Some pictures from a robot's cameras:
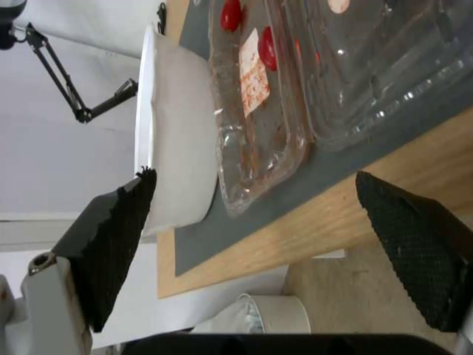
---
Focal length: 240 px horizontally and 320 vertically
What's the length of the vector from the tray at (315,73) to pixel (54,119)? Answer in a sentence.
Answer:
I get 48.8 inches.
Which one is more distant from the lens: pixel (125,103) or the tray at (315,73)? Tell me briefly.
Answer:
Pixel (125,103).
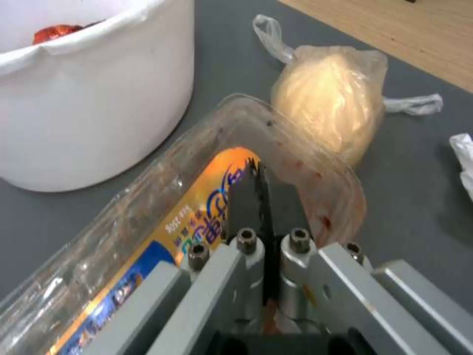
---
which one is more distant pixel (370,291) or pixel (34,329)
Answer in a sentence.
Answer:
That would be pixel (34,329).
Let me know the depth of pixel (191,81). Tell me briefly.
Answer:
Close to 9.1 inches.
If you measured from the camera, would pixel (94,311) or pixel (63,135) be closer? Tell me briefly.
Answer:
Pixel (94,311), by the look of it.
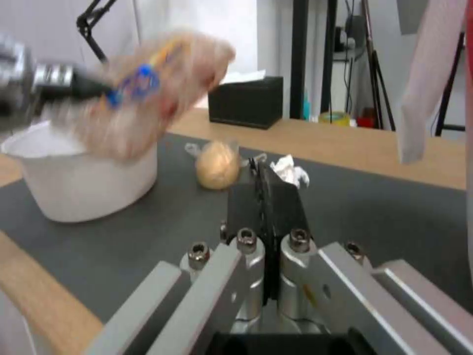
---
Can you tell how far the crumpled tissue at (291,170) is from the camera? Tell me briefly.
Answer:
15.3 inches or so.
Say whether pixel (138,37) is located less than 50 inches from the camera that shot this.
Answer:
yes
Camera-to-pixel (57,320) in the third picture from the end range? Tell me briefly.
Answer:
Roughly 2.4 inches from the viewpoint.
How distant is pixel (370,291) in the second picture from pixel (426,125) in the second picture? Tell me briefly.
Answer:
Looks like 8.0 inches.
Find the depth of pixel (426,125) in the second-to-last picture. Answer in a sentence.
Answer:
I'd say 8.2 inches.
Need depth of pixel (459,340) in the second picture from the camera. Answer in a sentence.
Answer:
That's 2.3 inches.
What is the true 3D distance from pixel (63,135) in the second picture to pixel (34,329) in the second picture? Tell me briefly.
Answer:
~3.2 inches
